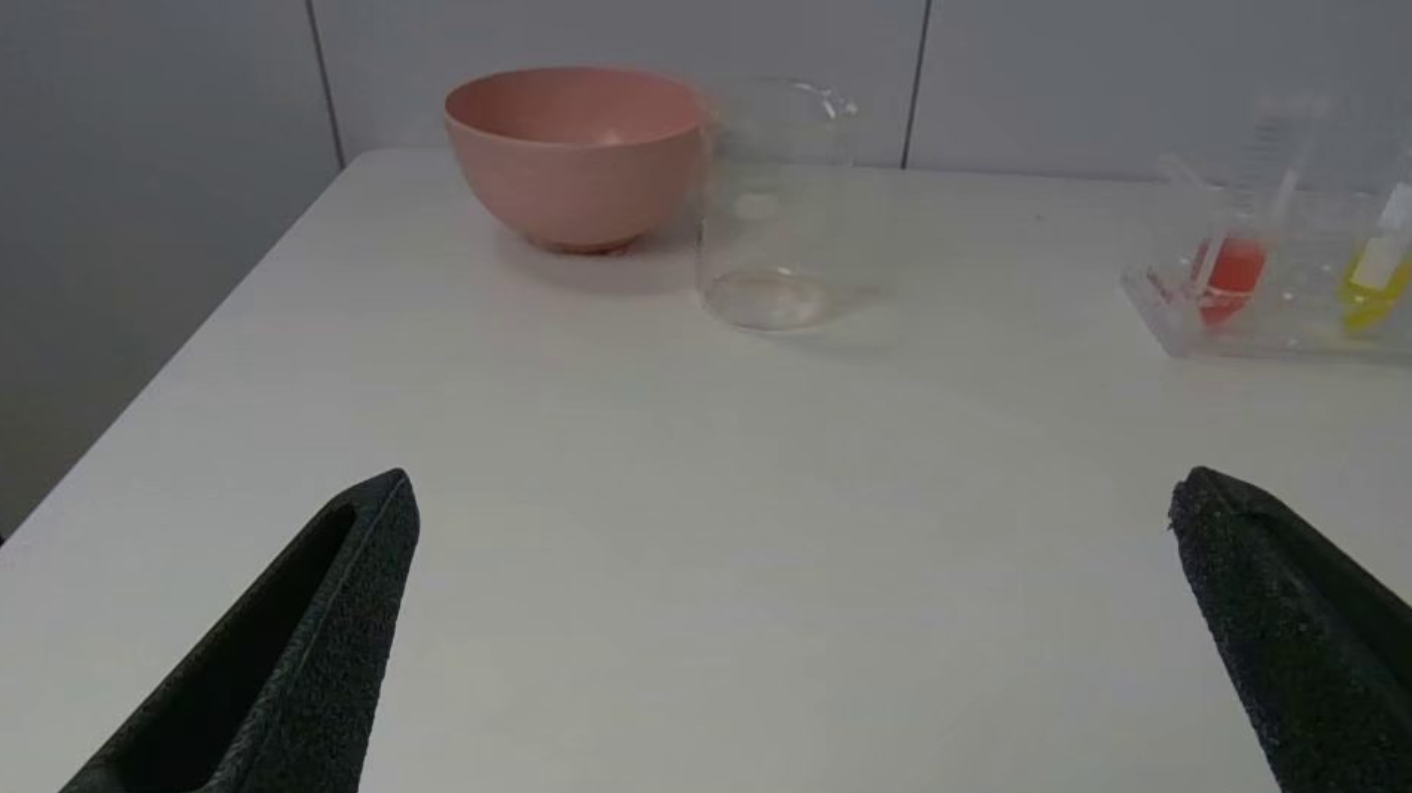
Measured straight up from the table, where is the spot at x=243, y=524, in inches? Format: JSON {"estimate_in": 0.0}
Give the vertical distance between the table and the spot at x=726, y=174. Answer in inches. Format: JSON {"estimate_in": 2.4}
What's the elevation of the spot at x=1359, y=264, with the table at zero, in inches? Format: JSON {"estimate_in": 1.6}
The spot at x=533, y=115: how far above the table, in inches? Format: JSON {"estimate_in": 1.8}
